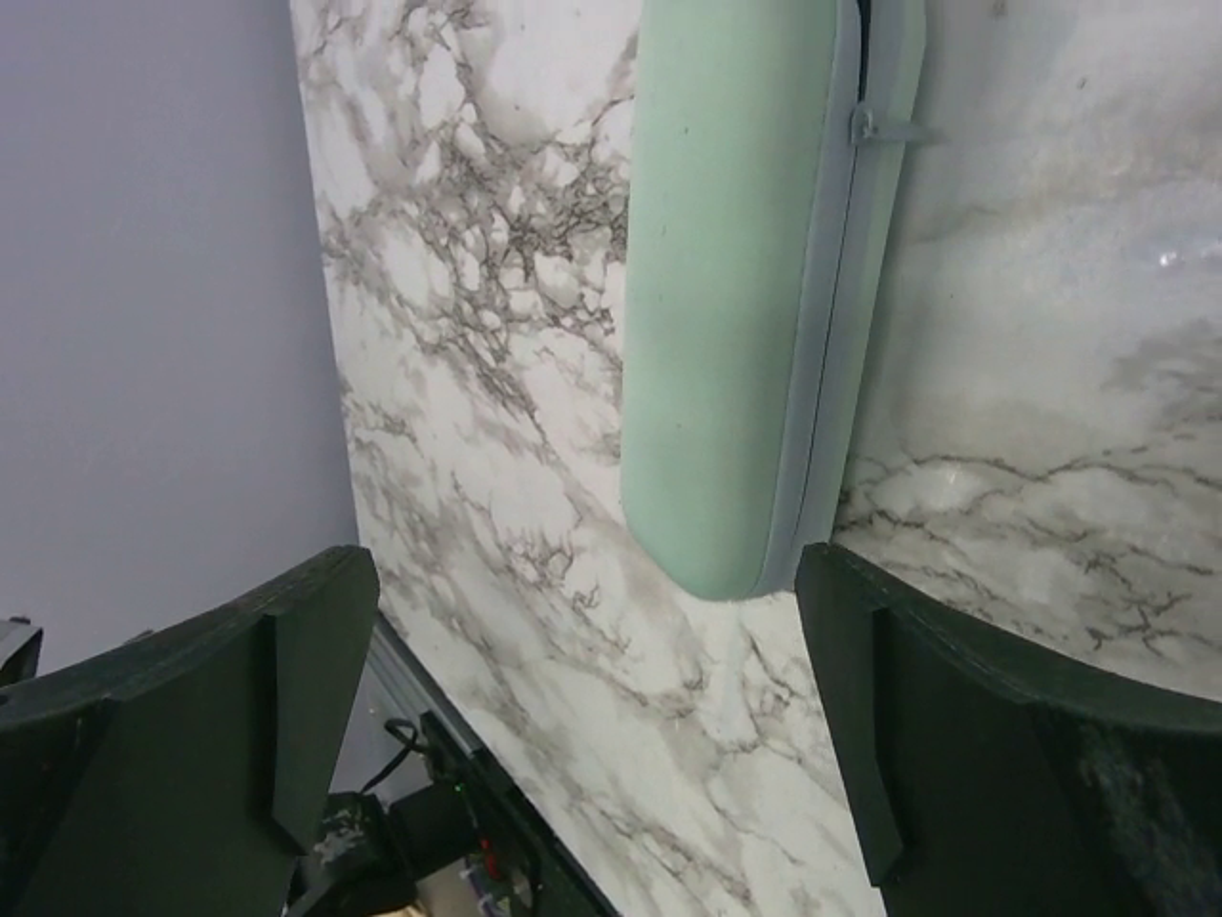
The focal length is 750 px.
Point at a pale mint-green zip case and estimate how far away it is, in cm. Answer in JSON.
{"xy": [774, 104], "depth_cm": 15.9}
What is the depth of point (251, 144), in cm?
62.3
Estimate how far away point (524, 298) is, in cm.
37.8
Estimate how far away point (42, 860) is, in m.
0.064
